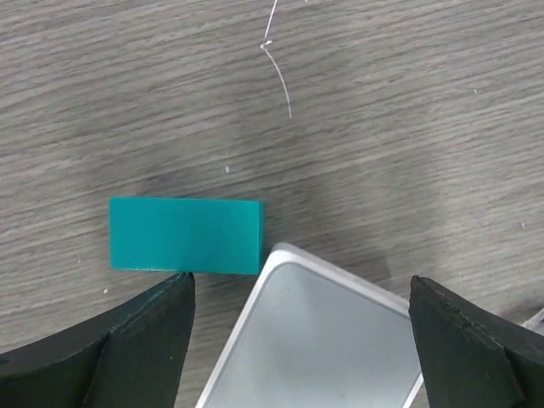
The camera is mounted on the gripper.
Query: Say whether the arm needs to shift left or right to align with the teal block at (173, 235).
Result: Left, that's it.
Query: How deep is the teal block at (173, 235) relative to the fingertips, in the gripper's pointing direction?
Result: The teal block at (173, 235) is 0.7cm ahead.
